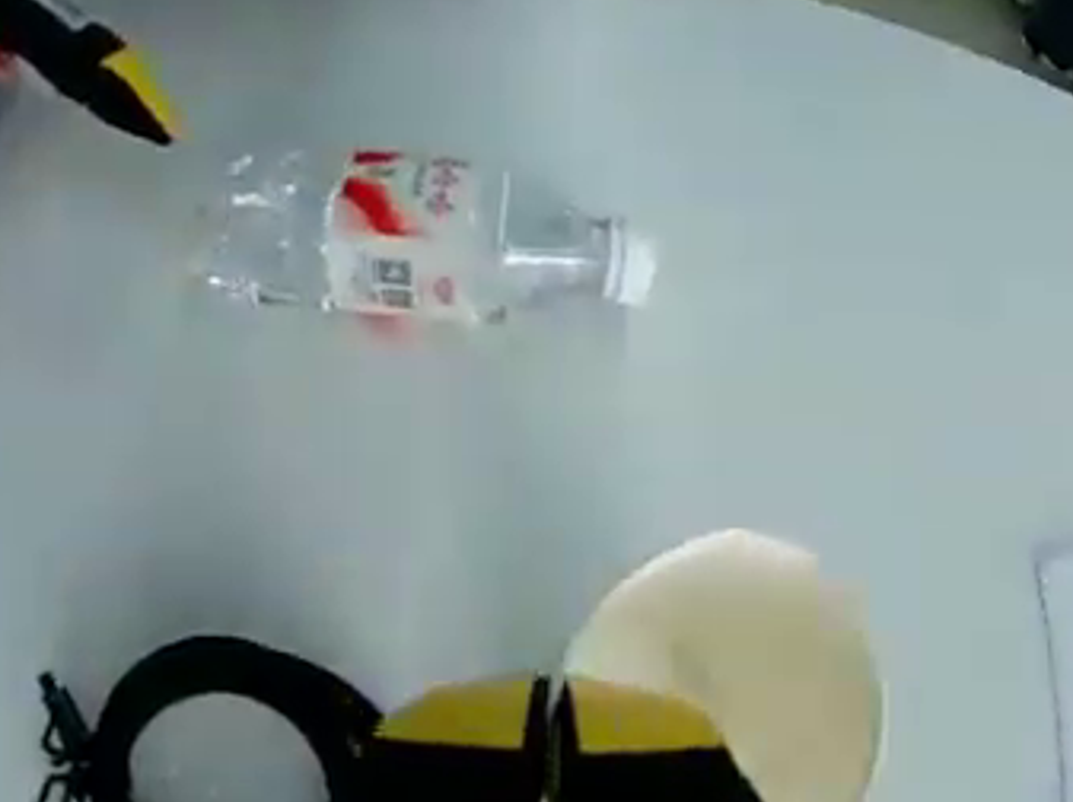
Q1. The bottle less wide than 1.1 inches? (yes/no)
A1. no

